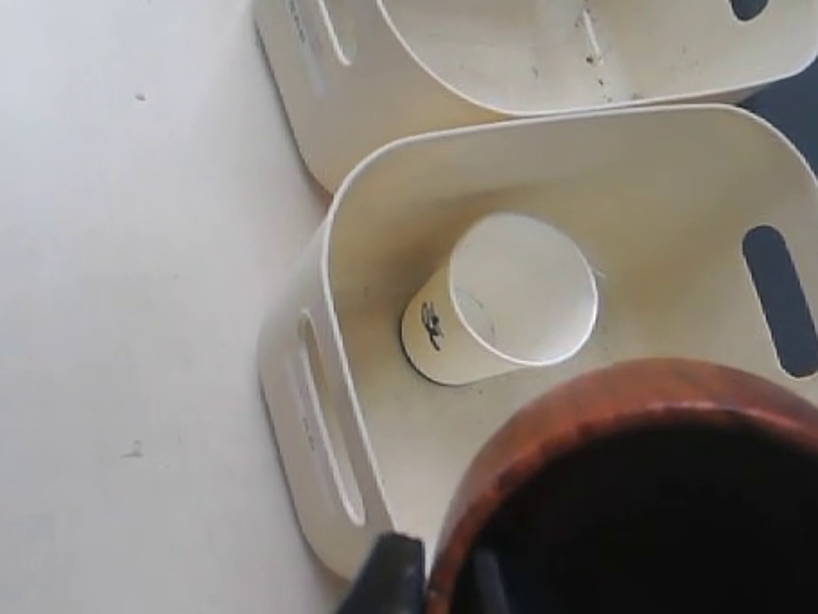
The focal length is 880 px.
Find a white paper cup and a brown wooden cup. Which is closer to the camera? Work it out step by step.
White paper cup: at (499, 302), depth ≈ 45.7 cm
Brown wooden cup: at (655, 399), depth ≈ 10.5 cm
Compare the depths: 10.5 < 45.7
Answer: brown wooden cup
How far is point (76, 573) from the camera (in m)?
0.364
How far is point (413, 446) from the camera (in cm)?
43.7
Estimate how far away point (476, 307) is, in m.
0.470
